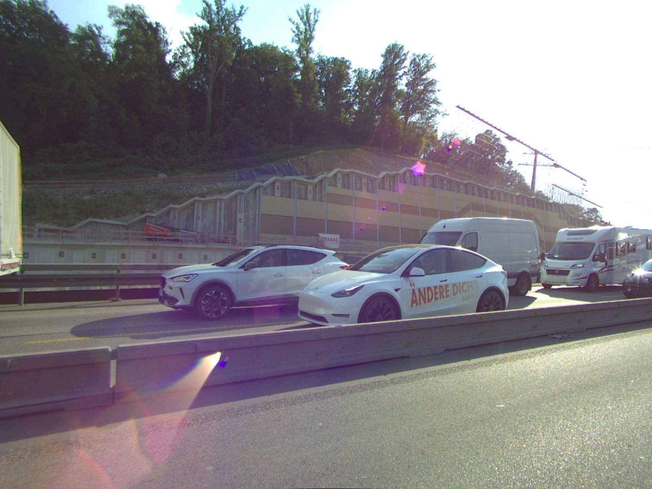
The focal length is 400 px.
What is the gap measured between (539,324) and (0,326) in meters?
9.67

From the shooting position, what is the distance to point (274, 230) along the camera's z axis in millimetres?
51902

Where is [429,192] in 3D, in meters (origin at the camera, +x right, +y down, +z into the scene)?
(18.44, -8.94, 70.96)

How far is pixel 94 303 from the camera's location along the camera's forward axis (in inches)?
388

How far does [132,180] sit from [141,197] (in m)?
5.33

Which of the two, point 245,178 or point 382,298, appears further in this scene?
point 245,178

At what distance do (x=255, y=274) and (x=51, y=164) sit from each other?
213 feet

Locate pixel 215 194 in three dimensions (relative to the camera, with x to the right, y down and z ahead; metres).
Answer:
(-13.10, -5.67, 48.09)

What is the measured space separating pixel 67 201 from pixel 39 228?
1310 centimetres

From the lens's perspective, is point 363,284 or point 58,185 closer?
point 363,284

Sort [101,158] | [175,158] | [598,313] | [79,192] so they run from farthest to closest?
[175,158] > [101,158] > [79,192] > [598,313]

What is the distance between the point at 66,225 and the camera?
40854 mm

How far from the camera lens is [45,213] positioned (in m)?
44.2

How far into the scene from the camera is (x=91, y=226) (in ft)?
139

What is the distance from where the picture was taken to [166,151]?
7051cm

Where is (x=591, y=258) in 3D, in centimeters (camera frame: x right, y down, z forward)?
(1099, 58, 1634)

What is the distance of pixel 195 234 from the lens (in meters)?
47.0

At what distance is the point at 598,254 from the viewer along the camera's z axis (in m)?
16.1

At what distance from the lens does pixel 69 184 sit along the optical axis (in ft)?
192

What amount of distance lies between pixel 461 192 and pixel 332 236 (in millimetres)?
36718

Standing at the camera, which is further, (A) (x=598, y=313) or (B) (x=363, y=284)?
(A) (x=598, y=313)

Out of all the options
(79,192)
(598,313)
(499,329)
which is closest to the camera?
(499,329)

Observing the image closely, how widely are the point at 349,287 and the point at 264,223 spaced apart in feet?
148
